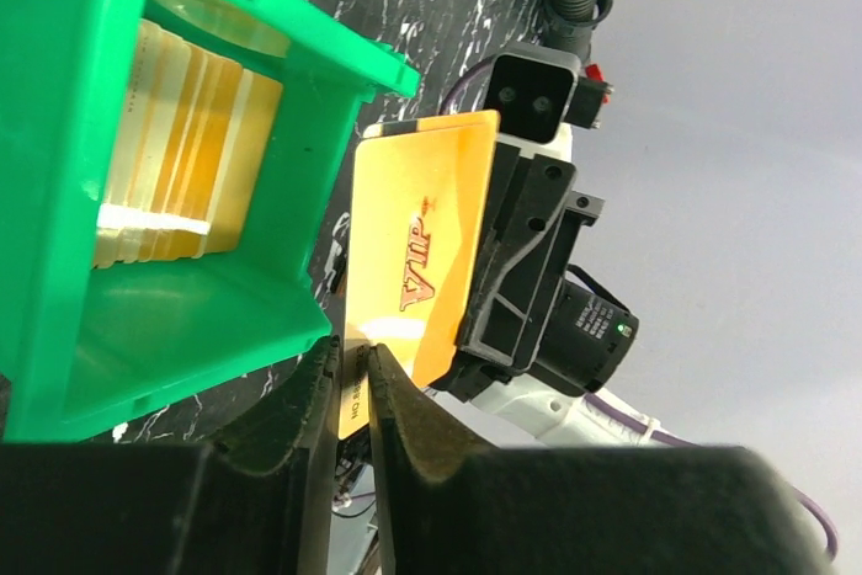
> Is the green bin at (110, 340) leftwards compared to the claw? (yes/no)
yes
> Along the direction of approach, how far does the green bin lie ahead of the tips?
0.9 centimeters
> Which way is the yellow card at (421, 156), left or right of the gripper jaws?
right
> If we only count the gripper's forward direction, how far is the yellow card at (421, 156) from the fingertips?
2.7 centimeters
